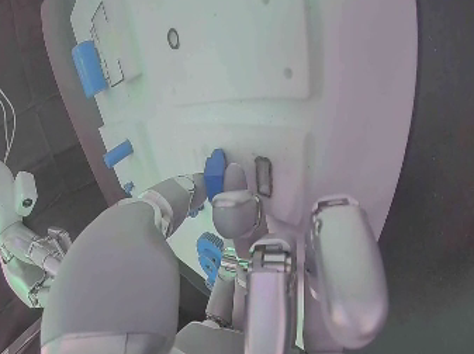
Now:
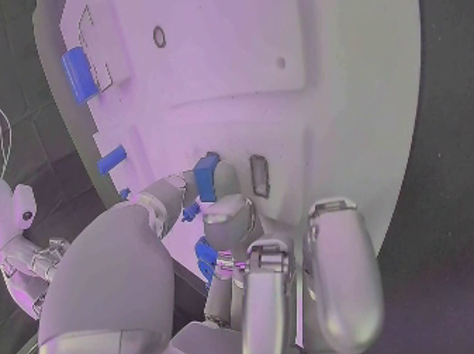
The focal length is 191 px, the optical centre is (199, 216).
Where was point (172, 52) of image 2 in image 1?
[185, 54]
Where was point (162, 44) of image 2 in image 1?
[176, 45]
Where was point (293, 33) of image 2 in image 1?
[300, 46]
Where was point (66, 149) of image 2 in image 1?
[70, 142]
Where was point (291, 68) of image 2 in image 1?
[297, 78]
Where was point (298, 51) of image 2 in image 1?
[305, 63]
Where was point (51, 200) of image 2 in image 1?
[52, 191]
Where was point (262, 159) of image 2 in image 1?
[266, 160]
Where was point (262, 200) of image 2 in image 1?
[265, 199]
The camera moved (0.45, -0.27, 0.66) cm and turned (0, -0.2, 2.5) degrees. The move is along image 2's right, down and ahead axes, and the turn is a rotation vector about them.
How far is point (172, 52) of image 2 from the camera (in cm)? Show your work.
Match in image 1: (185, 54)
Lens distortion: too large to triangulate
Depth ≈ 10.8 cm
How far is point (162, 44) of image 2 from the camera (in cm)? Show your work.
Match in image 1: (176, 45)
Lens distortion: too large to triangulate
Depth ≈ 10.9 cm
